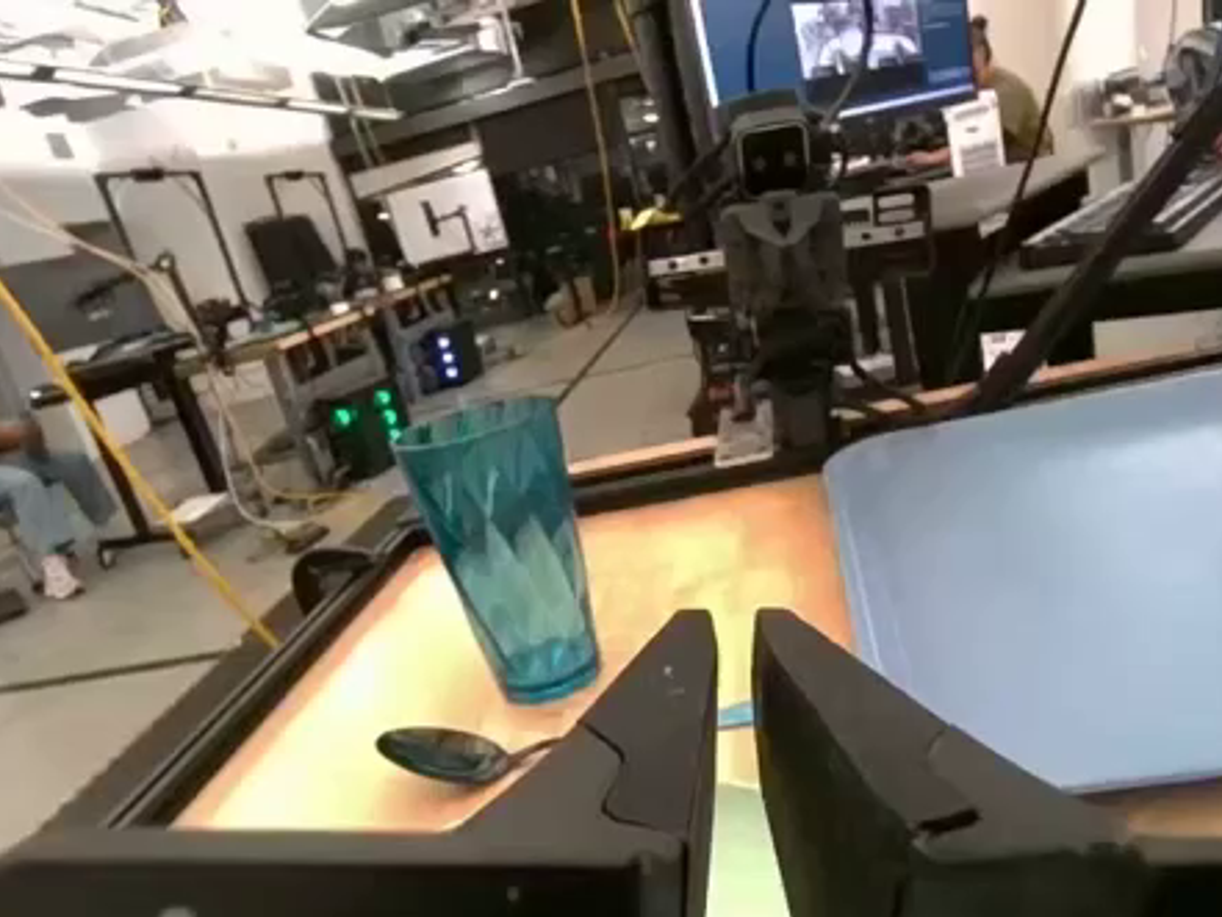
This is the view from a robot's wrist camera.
<question>Relative to the cup at (483,458), where is the spoon at (453,757) along the camera's left/right, up/down and forward/back axes? (in cm) Count right and down and forward as positive.</question>
<answer>[-1.3, 14.6, -0.9]</answer>
<question>Hey, quick question: would the cup be too wide for the gripper if the fingers open to 12 cm? (yes/no)</question>
<answer>No.</answer>
